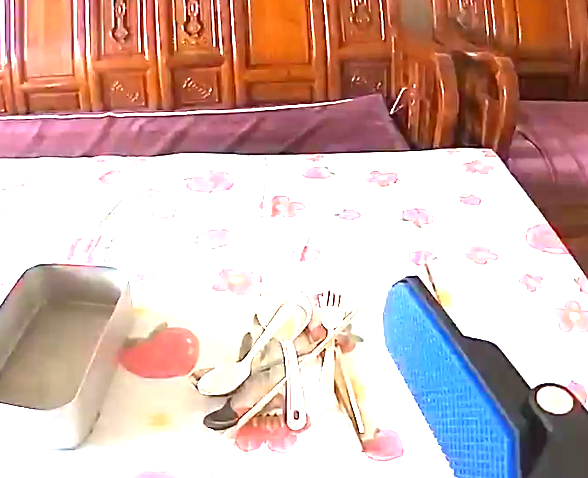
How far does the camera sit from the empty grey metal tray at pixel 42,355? 50.2 centimetres
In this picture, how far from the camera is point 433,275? 62.9 centimetres
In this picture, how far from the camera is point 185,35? 145.0 centimetres
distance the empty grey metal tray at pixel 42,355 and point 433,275 43.5 centimetres
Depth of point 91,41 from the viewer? 145.4 centimetres
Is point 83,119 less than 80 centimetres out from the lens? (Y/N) N
